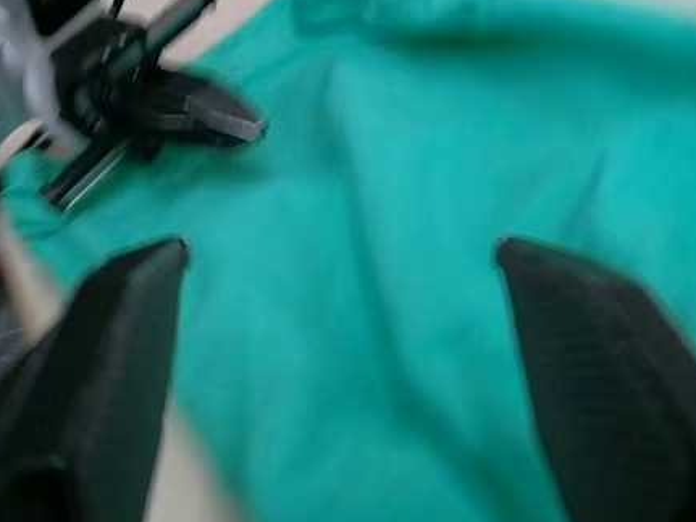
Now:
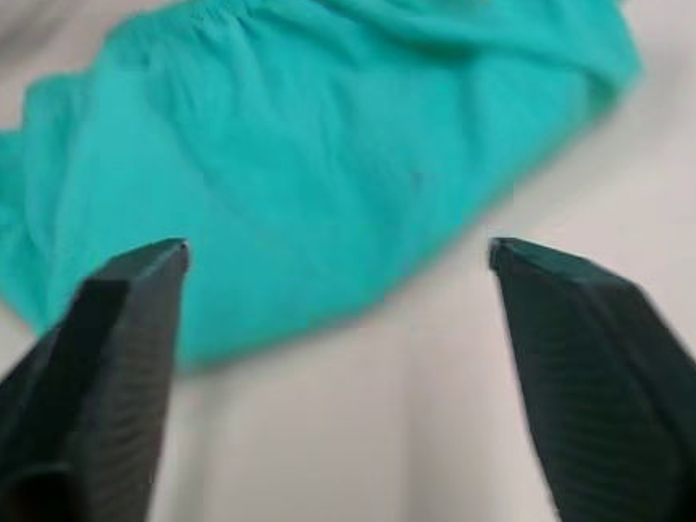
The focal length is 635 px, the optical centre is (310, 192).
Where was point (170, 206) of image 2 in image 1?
[266, 203]
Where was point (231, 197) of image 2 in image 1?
[317, 181]
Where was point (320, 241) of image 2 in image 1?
[417, 182]
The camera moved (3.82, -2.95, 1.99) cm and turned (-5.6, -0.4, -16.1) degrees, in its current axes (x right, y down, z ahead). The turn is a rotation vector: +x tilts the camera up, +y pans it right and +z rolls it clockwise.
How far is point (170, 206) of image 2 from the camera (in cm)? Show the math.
In image 1: (266, 203)
Lens distortion: small
With the camera's turn undone = (266, 203) rotated by (5.6, 0.4, 16.1) degrees = (278, 130)
Shift in x = 278 - 170 = 108 px
Pixels from centre = 278 - 310 = -32 px
Depth = (focal length * move right - pixels from centre * move ahead) / shift = (635 * 3.82 - (-32) * 1.99) / 108 = (2425.7 - (-63.68)) / 108 = 2489.38 / 108 = 23.0 cm
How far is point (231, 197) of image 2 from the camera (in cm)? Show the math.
In image 1: (317, 181)
Lens distortion: small
With the camera's turn undone = (317, 181) rotated by (5.6, 0.4, 16.1) degrees = (333, 122)
Shift in x = 333 - 231 = 102 px
Pixels from centre = 333 - 310 = 23 px
Depth = (focal length * move right - pixels from centre * move ahead) / shift = (635 * 3.82 - 23 * 1.99) / 102 = (2425.7 - 45.77) / 102 = 2379.93 / 102 = 23.3 cm
